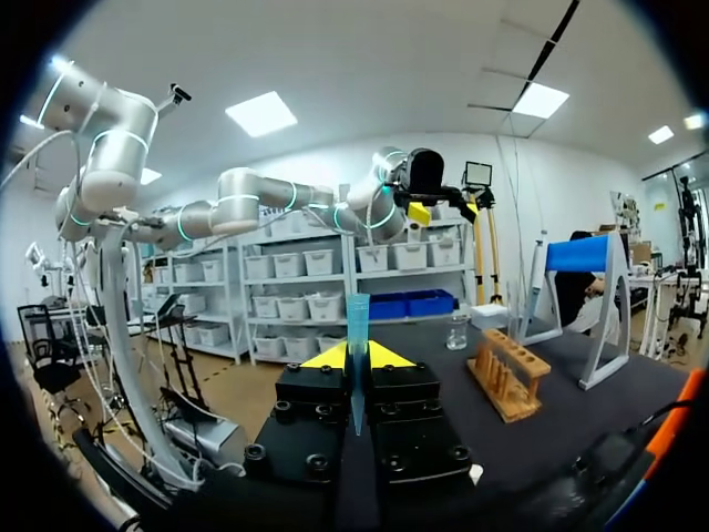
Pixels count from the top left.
Query: I'd like to know which is nearer the camera: the rack located at (509,376) or the point at (275,115).
Result: The rack located at (509,376)
Query: Is the point at (351,262) farther from the camera than the point at (170,195), or is it the other way around?
Result: The point at (170,195)
Query: What's the distance from my viewpoint to the point at (198,121), in m?
Result: 1.75m
